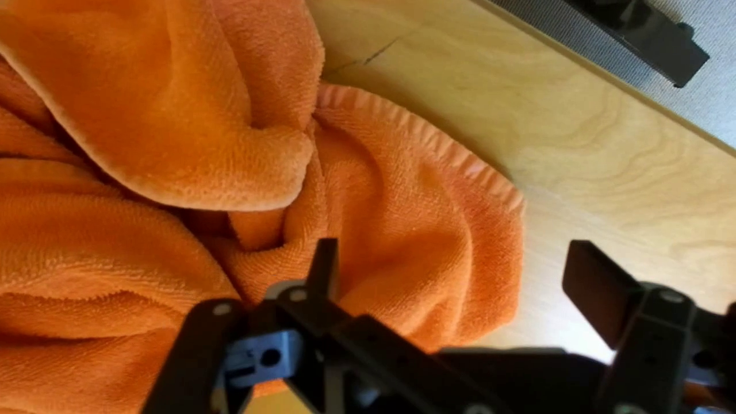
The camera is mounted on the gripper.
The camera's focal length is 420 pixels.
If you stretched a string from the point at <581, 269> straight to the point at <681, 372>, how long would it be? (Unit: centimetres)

It comes to 6.9 cm.

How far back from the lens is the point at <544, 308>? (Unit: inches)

The depth is 10.7 in.

